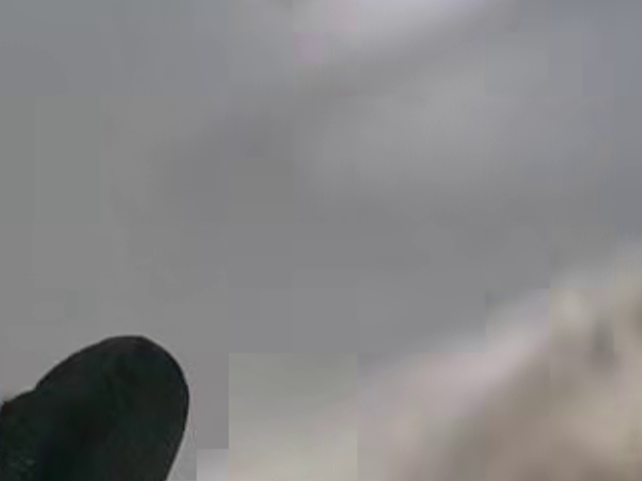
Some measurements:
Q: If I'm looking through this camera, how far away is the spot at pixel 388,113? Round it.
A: 21 centimeters.
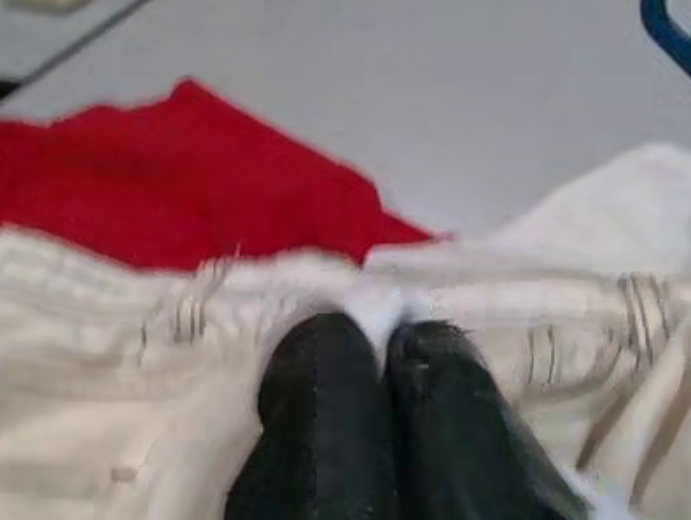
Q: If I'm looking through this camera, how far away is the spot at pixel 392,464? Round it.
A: 7 centimeters.
